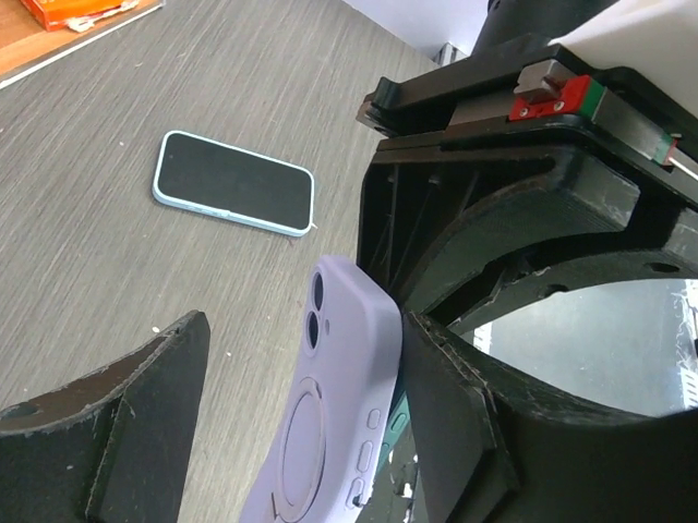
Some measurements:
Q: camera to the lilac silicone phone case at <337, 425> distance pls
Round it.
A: 6 in
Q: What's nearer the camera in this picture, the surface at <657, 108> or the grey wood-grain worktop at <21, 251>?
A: The surface at <657, 108>
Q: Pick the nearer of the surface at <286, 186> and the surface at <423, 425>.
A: The surface at <423, 425>
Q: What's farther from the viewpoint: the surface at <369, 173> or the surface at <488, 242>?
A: The surface at <369, 173>
